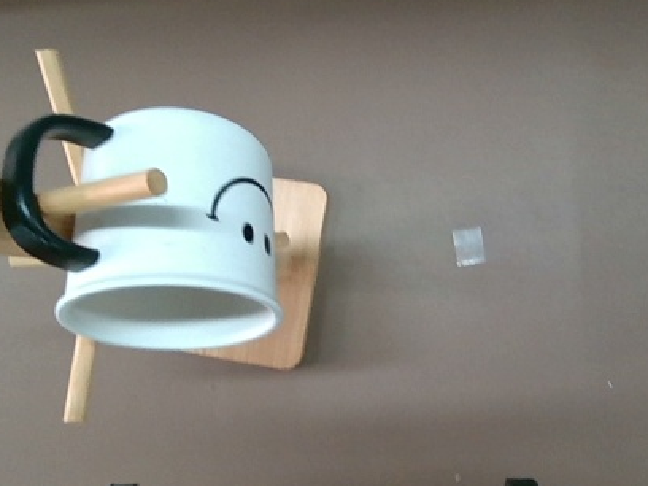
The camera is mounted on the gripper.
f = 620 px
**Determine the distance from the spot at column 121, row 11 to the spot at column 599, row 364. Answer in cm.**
About 53.5 centimetres, straight-line.

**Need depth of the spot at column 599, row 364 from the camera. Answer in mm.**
Its depth is about 488 millimetres.

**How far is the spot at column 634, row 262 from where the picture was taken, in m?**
Around 0.493 metres.

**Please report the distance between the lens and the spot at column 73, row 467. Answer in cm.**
Somewhere near 55.6 centimetres.

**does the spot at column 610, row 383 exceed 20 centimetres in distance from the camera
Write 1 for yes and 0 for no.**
1

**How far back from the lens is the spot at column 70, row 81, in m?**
Roughly 0.599 metres from the viewpoint.

